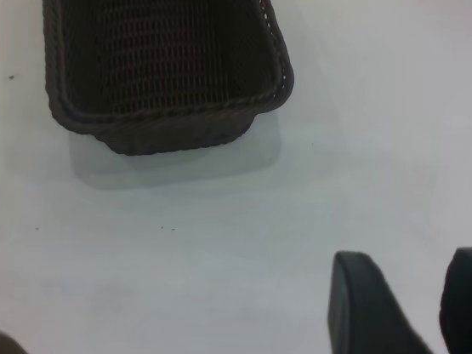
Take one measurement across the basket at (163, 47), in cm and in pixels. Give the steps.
Physical span ≈ 19.3 cm
Edges: (45, 54), (287, 54)
Apparent span = 287 − 45 = 242 px
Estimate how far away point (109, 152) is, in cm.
49.3
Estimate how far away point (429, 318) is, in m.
0.431
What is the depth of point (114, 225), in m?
0.457
